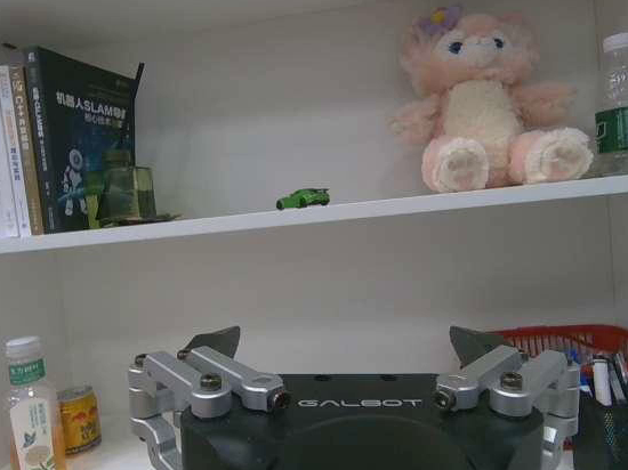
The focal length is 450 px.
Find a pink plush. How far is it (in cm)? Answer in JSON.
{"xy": [478, 120], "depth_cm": 58.0}
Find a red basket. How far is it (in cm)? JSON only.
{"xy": [565, 339], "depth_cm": 71.0}
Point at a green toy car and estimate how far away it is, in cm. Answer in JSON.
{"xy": [310, 196], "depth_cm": 55.8}
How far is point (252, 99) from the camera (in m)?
0.760
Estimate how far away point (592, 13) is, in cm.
68.1
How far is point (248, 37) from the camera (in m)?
0.752
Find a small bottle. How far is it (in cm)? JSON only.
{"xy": [35, 422], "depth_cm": 59.9}
